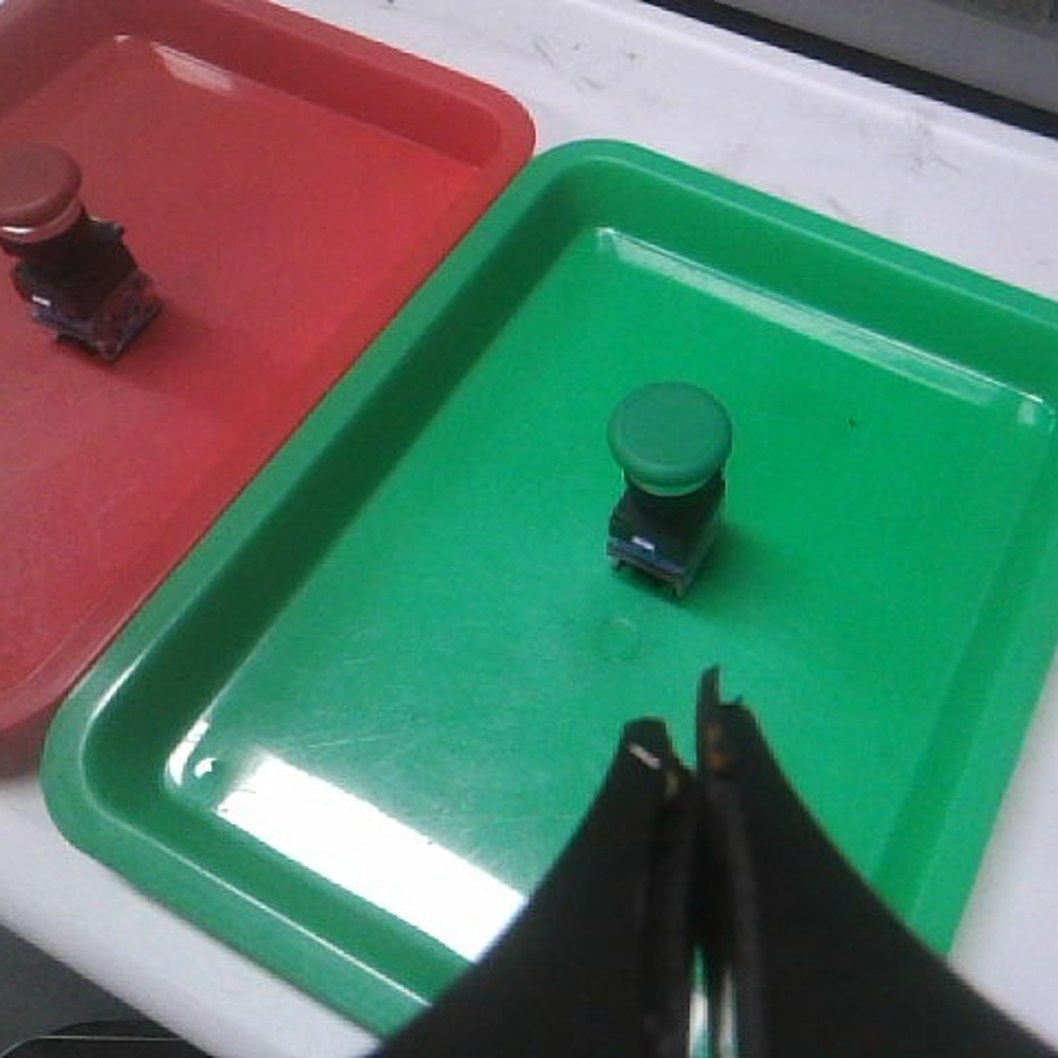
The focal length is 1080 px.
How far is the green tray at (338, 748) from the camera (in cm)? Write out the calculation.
Actual size ≈ 25.8 cm
Opposite edges: (248, 492), (1008, 775)
Size in pixels = √((1008 − 248)² + (775 − 492)²) = 811 px
Distance from the camera = focal length × actual size / size in pixels = 1080 × 25.8 / 811 = 34.4 cm
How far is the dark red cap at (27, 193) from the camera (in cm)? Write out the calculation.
Actual size ≈ 3.0 cm
Opposite edges: (27, 144), (27, 228)
Size in pixels = 228 − 144 = 84 px
Distance from the camera = focal length × actual size / size in pixels = 1080 × 3.0 / 84 = 38.6 cm
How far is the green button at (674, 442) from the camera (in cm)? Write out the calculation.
Actual size ≈ 3.7 cm
Opposite edges: (628, 396), (709, 477)
Size in pixels = √((709 − 628)² + (477 − 396)²) = 115 px
Distance from the camera = focal length × actual size / size in pixels = 1080 × 3.7 / 115 = 34.7 cm
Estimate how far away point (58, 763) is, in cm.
31.4
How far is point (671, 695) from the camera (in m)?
0.361
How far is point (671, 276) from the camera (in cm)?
45.8
